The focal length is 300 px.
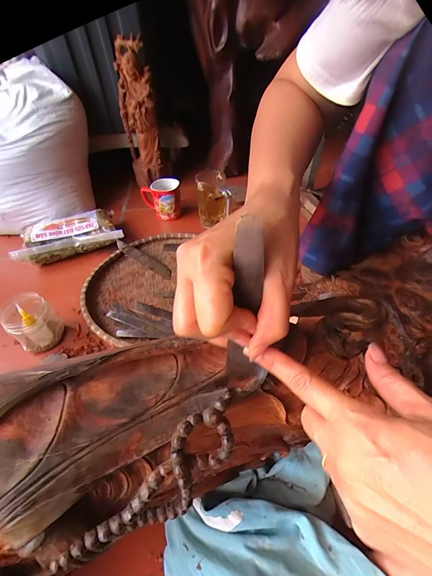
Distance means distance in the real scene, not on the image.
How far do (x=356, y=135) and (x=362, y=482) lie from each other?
0.257 metres

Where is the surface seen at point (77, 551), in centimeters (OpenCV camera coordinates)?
(-8.9, 16.8, 19.0)

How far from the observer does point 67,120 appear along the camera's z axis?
795mm

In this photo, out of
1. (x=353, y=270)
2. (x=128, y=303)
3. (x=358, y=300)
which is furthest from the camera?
(x=128, y=303)

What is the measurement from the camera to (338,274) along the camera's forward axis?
1.078 ft

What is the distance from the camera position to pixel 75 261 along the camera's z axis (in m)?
0.720

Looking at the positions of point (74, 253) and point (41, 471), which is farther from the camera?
point (74, 253)

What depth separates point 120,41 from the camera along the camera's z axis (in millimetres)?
729

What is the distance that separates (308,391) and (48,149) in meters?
0.861

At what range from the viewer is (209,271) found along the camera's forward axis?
16.8 cm

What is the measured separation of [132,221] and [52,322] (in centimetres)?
38.9

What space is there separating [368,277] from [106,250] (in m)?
0.624

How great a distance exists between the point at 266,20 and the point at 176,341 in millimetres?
869

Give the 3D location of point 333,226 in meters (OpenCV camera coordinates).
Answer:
(0.121, -0.063, 0.308)

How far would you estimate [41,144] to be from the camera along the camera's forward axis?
2.459ft

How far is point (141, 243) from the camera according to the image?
737 mm

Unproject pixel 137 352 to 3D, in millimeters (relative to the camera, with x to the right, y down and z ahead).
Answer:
(-61, 50, 232)

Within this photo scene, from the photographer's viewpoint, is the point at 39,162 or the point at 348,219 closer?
the point at 348,219

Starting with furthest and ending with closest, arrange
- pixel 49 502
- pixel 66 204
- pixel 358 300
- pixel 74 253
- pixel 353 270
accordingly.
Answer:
1. pixel 66 204
2. pixel 74 253
3. pixel 353 270
4. pixel 358 300
5. pixel 49 502

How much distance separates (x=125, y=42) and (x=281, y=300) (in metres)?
0.855

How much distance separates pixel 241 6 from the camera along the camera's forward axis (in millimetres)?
717

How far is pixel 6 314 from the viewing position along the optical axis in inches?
20.04

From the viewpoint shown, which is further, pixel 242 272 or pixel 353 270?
pixel 353 270
